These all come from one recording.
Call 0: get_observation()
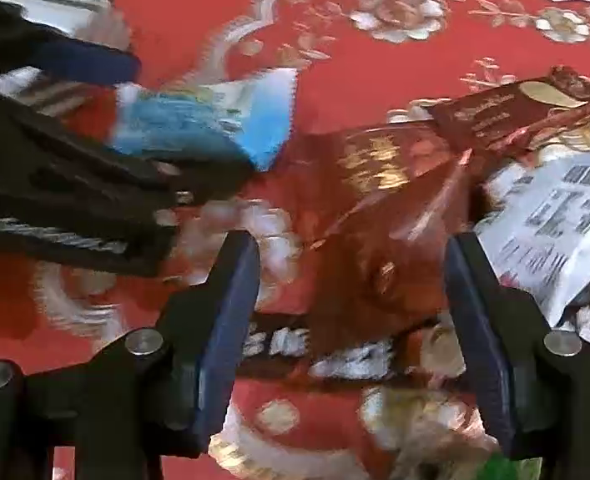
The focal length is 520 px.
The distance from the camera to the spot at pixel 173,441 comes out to 73 millimetres.
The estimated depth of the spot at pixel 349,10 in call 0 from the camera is 247 millimetres.
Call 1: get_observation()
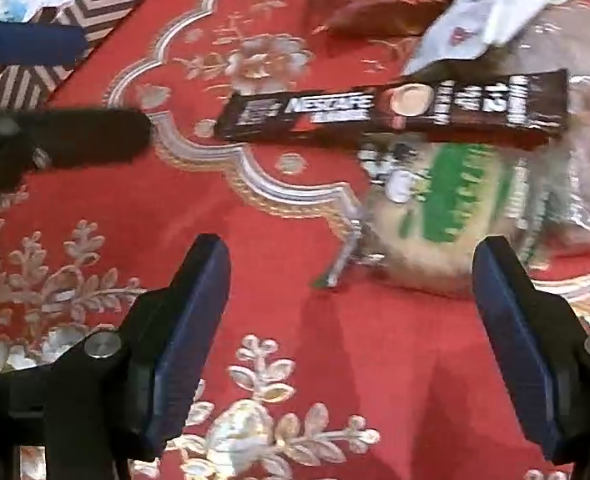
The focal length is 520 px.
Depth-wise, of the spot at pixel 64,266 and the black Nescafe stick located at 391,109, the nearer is the black Nescafe stick located at 391,109.
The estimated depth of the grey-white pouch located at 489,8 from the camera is 158 millimetres.
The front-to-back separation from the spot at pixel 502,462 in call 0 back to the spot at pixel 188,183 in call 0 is 48 millimetres.
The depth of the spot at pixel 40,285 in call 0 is 207 millimetres.
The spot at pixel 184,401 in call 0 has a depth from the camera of 77 millimetres.
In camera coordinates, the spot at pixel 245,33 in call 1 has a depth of 259 millimetres.
